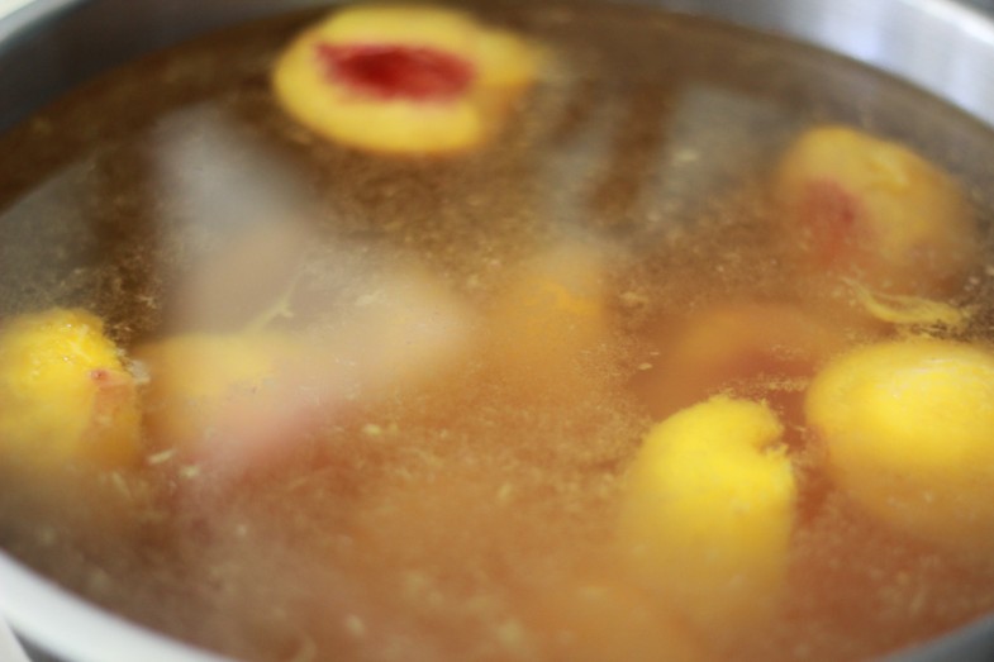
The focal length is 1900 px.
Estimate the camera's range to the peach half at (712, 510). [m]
0.508
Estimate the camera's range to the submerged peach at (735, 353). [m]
0.555
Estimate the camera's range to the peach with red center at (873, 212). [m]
0.603
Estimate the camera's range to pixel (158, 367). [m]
0.540
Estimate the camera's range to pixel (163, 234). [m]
0.586
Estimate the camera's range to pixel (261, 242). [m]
0.585
